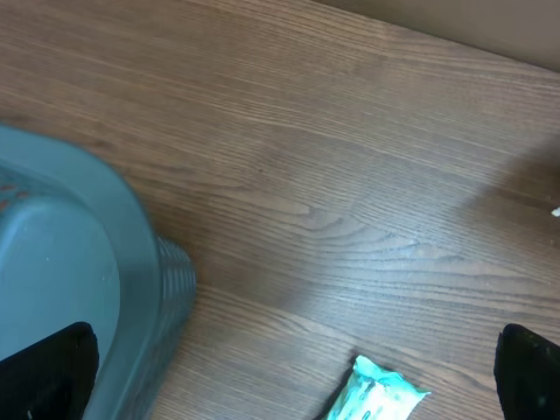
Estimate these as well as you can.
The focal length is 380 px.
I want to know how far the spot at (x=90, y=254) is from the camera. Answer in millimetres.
431 mm from the camera.

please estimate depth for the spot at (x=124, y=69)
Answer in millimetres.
I'd say 481 mm.

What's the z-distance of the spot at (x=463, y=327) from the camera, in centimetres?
42.1 cm, roughly.

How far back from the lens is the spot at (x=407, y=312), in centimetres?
Roughly 42.6 cm.

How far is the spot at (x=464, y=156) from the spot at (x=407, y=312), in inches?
Around 7.7 in.

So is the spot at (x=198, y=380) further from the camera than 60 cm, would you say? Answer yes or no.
no

